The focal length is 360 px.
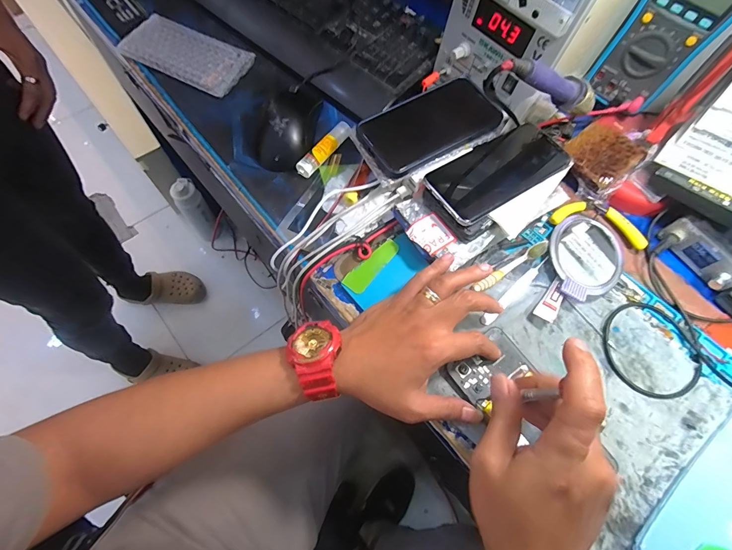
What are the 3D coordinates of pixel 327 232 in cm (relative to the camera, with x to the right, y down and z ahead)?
(-4.3, -4.7, 40.4)

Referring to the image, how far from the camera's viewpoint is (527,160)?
0.429 meters

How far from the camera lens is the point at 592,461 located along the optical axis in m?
0.208

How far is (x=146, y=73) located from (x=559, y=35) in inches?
19.98

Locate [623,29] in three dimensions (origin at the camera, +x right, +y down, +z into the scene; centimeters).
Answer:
(30.1, -28.6, 41.7)

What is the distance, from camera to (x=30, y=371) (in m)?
1.335

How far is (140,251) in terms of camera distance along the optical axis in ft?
4.183

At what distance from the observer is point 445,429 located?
338 millimetres

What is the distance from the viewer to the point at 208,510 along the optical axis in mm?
441

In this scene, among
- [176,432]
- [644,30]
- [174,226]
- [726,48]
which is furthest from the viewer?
[174,226]

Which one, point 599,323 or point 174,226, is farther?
point 174,226

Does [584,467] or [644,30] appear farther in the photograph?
[644,30]

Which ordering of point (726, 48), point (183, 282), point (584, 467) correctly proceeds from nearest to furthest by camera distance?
point (584, 467), point (726, 48), point (183, 282)

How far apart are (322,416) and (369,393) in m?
0.245

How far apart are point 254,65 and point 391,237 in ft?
1.049

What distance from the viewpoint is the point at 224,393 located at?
0.304 meters

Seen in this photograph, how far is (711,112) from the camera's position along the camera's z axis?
13.68 inches

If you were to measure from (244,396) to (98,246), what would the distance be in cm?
88.1

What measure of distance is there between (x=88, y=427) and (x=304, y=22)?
53.3 cm

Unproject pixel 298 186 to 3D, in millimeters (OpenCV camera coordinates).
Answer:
(-81, -106, 429)

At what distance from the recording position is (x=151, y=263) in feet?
4.197

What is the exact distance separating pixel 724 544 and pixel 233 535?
0.490m

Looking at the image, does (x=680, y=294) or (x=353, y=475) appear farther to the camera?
(x=353, y=475)
